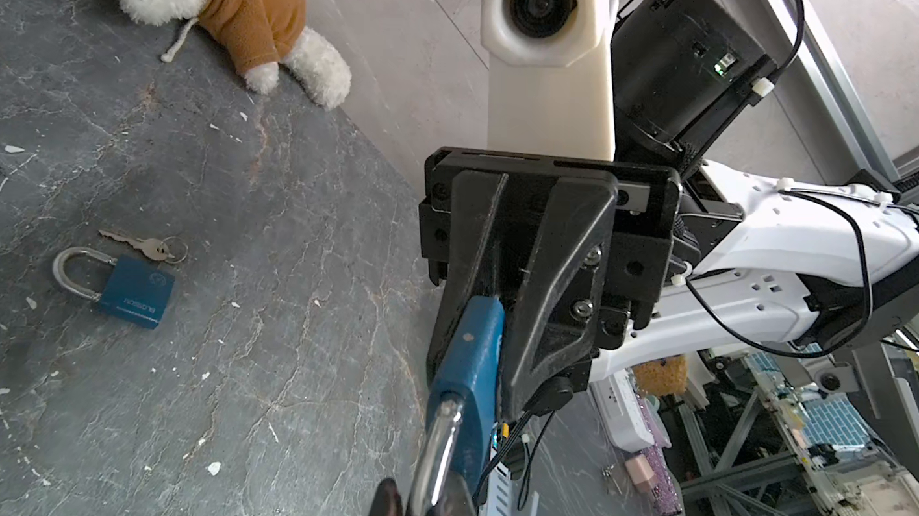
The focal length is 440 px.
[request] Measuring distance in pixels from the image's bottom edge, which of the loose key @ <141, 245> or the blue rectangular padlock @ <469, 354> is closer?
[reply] the blue rectangular padlock
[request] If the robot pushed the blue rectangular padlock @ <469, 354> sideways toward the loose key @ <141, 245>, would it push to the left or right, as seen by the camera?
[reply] left
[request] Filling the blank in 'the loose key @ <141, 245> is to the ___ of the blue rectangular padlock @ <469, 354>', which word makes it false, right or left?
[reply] right
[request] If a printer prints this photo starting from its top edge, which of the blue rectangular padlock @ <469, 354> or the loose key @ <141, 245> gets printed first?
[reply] the loose key
